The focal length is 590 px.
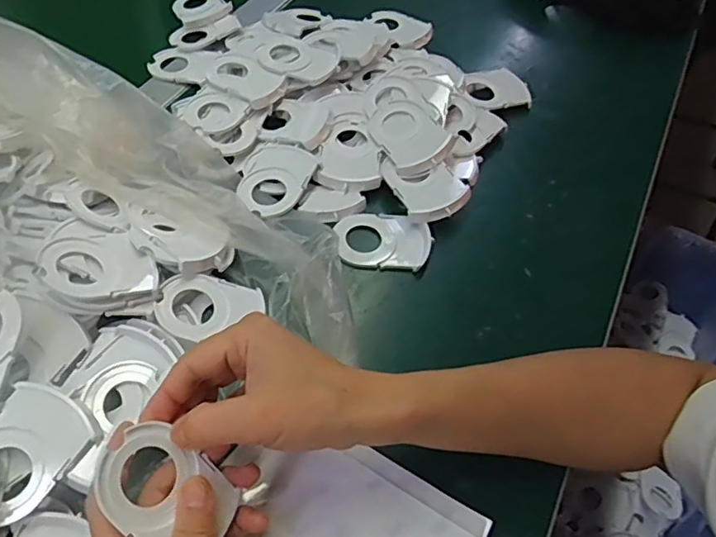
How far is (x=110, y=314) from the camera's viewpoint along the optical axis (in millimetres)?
395

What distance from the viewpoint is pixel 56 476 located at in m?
0.329

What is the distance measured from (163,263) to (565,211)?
34.4 centimetres

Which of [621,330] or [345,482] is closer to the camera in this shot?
[345,482]

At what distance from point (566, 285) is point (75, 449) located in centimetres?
37.3

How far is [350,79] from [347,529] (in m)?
0.431

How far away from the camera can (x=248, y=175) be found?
512 mm

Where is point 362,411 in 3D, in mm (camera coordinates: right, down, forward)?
(2, 74, 307)

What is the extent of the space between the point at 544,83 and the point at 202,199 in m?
0.396

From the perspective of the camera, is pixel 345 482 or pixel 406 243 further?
pixel 406 243

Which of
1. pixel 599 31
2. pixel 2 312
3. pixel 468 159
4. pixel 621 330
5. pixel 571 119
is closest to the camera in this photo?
pixel 2 312

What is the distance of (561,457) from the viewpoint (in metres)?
0.370

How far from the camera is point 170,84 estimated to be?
59.7cm

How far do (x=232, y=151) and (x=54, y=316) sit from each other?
0.725 feet

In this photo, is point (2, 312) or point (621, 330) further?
point (621, 330)

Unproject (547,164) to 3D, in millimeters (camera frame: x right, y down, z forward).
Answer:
(180, -99, 574)

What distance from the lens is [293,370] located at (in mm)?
306

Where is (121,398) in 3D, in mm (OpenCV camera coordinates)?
(-149, 82, 367)

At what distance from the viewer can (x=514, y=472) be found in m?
0.383

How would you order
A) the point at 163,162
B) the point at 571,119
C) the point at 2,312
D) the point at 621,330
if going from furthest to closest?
1. the point at 621,330
2. the point at 571,119
3. the point at 163,162
4. the point at 2,312

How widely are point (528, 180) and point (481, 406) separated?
11.51 inches

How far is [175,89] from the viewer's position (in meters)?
0.593

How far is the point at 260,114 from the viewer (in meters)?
0.550
